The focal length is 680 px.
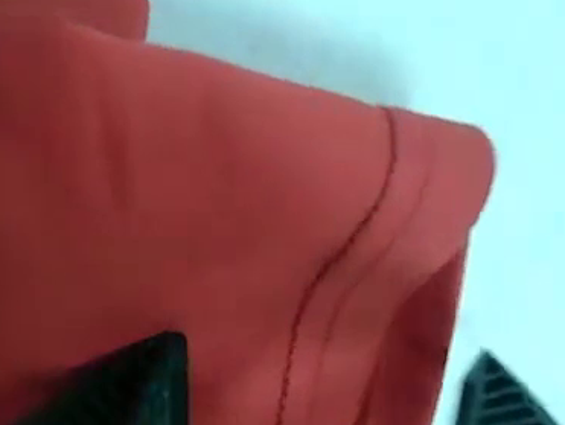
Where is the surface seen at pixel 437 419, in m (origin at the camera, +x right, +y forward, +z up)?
(0.032, 0.141, -0.042)

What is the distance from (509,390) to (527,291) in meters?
0.03

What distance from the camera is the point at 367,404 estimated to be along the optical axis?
0.14 m

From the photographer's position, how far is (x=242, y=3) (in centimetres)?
12.4

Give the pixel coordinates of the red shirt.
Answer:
(31, 200)

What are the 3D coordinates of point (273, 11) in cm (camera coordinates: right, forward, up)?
(-0.2, 12.4, 3.5)

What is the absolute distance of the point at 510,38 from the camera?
12.7 centimetres

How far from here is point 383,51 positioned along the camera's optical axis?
12.7 cm

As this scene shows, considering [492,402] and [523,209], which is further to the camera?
[523,209]

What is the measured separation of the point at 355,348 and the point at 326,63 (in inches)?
2.09

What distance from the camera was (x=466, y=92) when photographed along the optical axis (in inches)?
5.07

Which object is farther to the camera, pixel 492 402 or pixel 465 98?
pixel 465 98

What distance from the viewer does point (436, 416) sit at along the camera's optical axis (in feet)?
0.46

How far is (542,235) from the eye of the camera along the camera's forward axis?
0.14 m

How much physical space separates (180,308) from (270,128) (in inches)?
1.45

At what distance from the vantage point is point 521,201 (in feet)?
0.44

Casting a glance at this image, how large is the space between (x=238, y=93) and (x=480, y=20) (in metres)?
0.05
